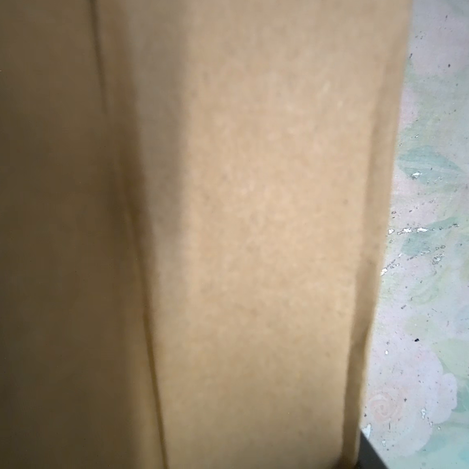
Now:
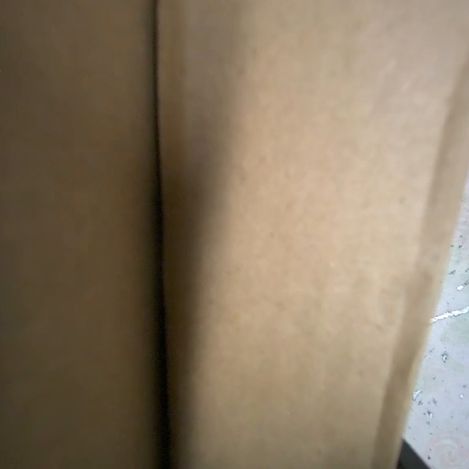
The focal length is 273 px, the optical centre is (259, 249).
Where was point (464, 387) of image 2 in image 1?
[388, 343]
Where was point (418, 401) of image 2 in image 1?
hidden
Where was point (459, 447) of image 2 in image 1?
[388, 400]
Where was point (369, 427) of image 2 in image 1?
moved
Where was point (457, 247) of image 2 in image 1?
hidden
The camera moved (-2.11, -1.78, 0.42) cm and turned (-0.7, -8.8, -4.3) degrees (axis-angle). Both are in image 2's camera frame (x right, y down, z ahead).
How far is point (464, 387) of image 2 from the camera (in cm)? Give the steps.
In image 1: (388, 343)
Lens distortion: small, but non-square pixels can throw off triangulation
Depth ≈ 21.7 cm
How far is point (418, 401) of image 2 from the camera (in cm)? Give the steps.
In image 1: hidden, so can't triangulate
Depth ≈ 22.6 cm
